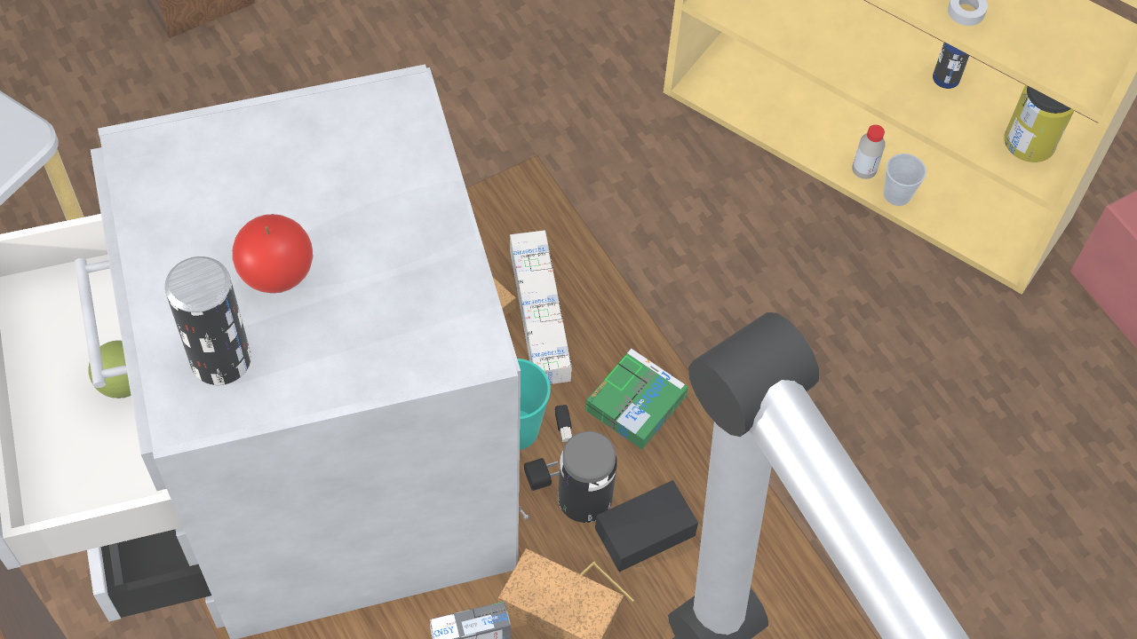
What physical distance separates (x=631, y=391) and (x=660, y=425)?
5.2 centimetres

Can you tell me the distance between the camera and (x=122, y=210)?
1.540m

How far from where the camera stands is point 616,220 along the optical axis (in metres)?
3.048

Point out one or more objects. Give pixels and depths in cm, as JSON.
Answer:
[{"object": "box", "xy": [636, 398], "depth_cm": 194.2}, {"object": "hex key", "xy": [608, 578], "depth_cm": 185.4}]

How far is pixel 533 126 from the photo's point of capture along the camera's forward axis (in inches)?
124.05

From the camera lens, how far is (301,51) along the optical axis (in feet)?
10.582

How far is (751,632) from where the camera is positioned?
5.377 ft

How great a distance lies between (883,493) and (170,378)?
1.613 m

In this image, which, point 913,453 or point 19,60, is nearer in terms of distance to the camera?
point 913,453

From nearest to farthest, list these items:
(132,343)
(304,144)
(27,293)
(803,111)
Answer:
(132,343), (304,144), (27,293), (803,111)

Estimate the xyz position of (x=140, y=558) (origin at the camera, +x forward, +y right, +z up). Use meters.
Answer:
(1.744, -0.449, -0.251)

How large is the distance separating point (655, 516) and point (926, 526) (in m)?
1.038

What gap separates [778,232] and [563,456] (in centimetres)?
134.3

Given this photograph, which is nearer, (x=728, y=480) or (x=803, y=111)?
(x=728, y=480)

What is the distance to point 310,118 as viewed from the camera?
5.252ft

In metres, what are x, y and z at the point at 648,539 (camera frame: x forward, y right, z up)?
(1.841, 0.089, -0.244)

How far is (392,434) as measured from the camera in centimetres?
149.5

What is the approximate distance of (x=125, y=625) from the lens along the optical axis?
103.50 inches
